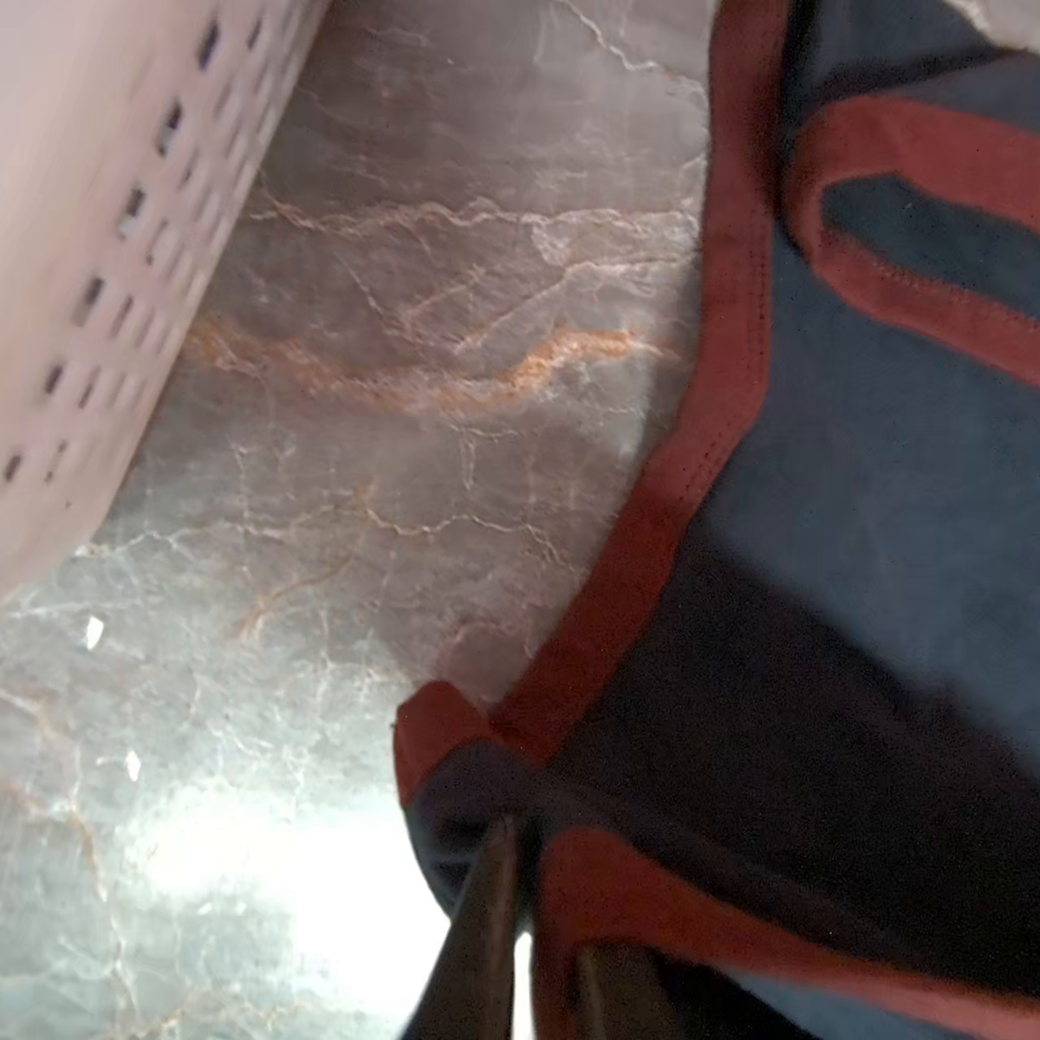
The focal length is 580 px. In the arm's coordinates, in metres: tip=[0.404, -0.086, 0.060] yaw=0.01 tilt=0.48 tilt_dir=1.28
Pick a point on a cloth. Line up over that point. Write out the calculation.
Cloth: at (930, 742)
Where the gripper would land: (541, 843)
Error right in the picture ≈ 0.108 m
Error up in the picture ≈ -0.005 m (measured in the arm's xy plane; from this camera angle, the point appears above the landing spot)
Picture right, in the arm's axes = (cos(yaw), sin(yaw)) = (cos(0.01), sin(0.01)) = (1.000, 0.010)
Picture up, in the arm's axes = (-sin(yaw), cos(yaw)) = (-0.010, 1.000)
Move = error right · picture right + error up · picture up = 0.108 · (1.000, 0.010) + (-0.005) · (-0.010, 1.000) = (0.108, -0.004) m
Goal = tip + move = (0.404, -0.086) + (0.108, -0.004) = (0.512, -0.090) m
Length of the move = √(0.108² + (-0.004)²) = 0.108 m
Lined up before the move (within 0.02 m)? 0.108 ≥ 0.02, so no
